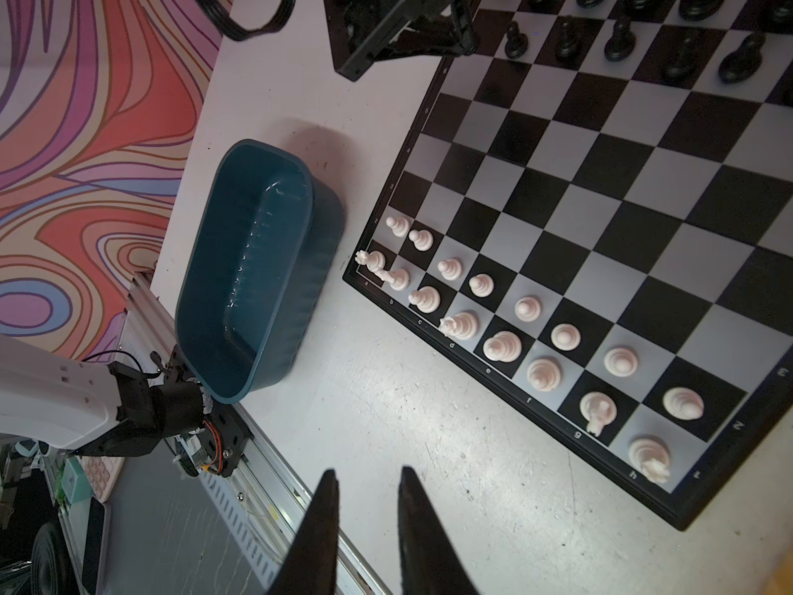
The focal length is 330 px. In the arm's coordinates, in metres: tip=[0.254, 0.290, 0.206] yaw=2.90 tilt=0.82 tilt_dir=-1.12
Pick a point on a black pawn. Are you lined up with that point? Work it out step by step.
Black pawn: pixel (740, 65)
Going straight down, the gripper lands at: (500, 399)
Error right in the image ~ 0.132 m
Error up in the image ~ 0.175 m
Image right, in the arm's axes = (cos(yaw), sin(yaw)) = (cos(2.90), sin(2.90)) = (-0.971, 0.239)
Image up, in the arm's axes = (-sin(yaw), cos(yaw)) = (-0.239, -0.971)
Move = error right * image right + error up * image up = 0.132 * (-0.971, 0.239) + 0.175 * (-0.239, -0.971) = (-0.170, -0.138) m
Goal = tip + move = (0.254, 0.290) + (-0.170, -0.138) = (0.084, 0.152) m
Distance to move = sqrt((-0.170)**2 + (-0.138)**2) = 0.219 m
Lined up (within 0.02 m)? 0.219 >= 0.02, so no
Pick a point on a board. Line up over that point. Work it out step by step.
Board: pixel (637, 199)
Going straight down, the gripper lands at: (500, 399)
Error right in the image ~ 0.086 m
Error up in the image ~ 0.119 m
Image right, in the arm's axes = (cos(yaw), sin(yaw)) = (cos(2.90), sin(2.90)) = (-0.971, 0.239)
Image up, in the arm's axes = (-sin(yaw), cos(yaw)) = (-0.239, -0.971)
Move = error right * image right + error up * image up = 0.086 * (-0.971, 0.239) + 0.119 * (-0.239, -0.971) = (-0.112, -0.095) m
Goal = tip + move = (0.254, 0.290) + (-0.112, -0.095) = (0.142, 0.195) m
Distance to move = sqrt((-0.112)**2 + (-0.095)**2) = 0.147 m
Lined up already (within 0.02 m)? 0.147 >= 0.02, so no
